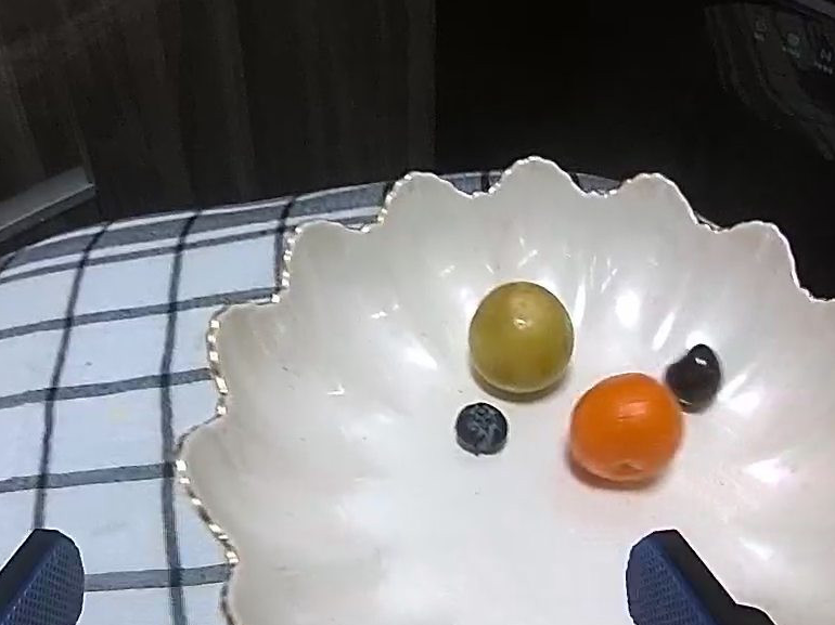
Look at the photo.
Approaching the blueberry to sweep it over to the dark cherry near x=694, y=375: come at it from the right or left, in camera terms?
Left.

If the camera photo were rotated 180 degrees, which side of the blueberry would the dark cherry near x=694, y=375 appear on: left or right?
Left.

